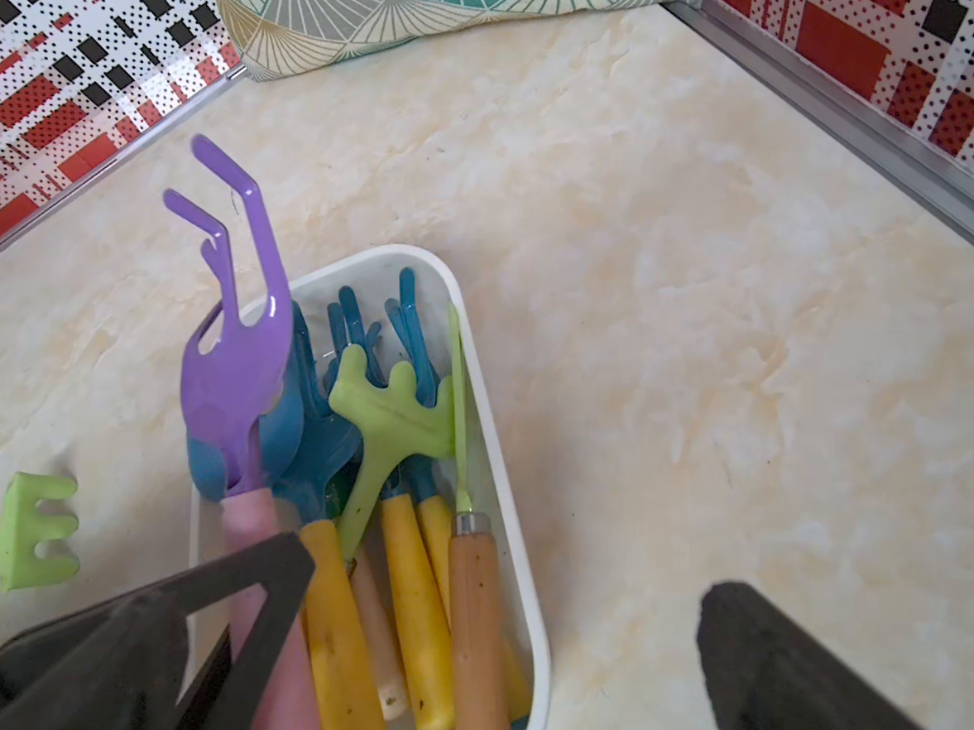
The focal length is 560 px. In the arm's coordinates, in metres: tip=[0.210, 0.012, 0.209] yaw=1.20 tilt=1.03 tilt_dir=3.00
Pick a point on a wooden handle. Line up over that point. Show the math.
Wooden handle: pixel (472, 549)
Spot straight below the gripper: (590, 653)
Offset right in the image ≈ -0.040 m
Offset up in the image ≈ 0.037 m
Image right, in the arm's axes = (cos(yaw), sin(yaw)) = (cos(1.20), sin(1.20)) = (0.362, 0.932)
Image up, in the arm's axes = (-sin(yaw), cos(yaw)) = (-0.932, 0.362)
Move = offset right · image right + offset up · image up = -0.040 · (0.362, 0.932) + 0.037 · (-0.932, 0.362) = (-0.049, -0.024) m
New position = tip + move = (0.210, 0.012) + (-0.049, -0.024) = (0.161, -0.012) m
Length of the move = √((-0.049)² + (-0.024)²) = 0.055 m
Already lined up (within 0.02 m)? 0.055 ≥ 0.02, so no
